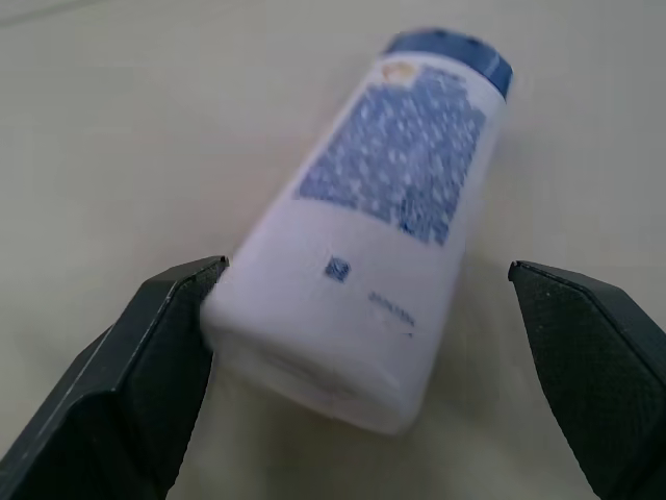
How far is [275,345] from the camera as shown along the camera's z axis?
72 mm

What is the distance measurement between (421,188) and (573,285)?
0.036 m

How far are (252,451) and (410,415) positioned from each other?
0.106 ft

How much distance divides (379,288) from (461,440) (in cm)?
3.8

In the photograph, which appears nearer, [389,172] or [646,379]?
[646,379]

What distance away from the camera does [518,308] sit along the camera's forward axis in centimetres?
9.8

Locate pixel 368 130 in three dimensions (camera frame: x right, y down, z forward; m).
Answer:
(0.010, -0.029, 0.100)

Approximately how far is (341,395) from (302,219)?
0.035m

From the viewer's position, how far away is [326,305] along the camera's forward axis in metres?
0.074

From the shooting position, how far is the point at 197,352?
0.257 ft

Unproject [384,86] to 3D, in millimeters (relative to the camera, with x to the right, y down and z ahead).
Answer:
(15, -44, 111)

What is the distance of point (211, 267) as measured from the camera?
0.091 m

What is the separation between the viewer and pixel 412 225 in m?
0.084

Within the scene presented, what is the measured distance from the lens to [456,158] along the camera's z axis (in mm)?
101

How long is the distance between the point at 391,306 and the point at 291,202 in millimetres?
31

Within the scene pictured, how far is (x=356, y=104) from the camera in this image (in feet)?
0.352

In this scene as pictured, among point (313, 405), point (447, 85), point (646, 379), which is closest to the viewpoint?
point (646, 379)

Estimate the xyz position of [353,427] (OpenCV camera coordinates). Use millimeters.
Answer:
(5, 37, 84)

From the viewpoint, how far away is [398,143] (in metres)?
0.097

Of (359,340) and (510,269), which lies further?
(510,269)

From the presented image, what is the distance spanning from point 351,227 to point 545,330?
4.6cm

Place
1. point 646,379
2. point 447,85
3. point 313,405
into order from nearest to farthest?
1. point 646,379
2. point 313,405
3. point 447,85
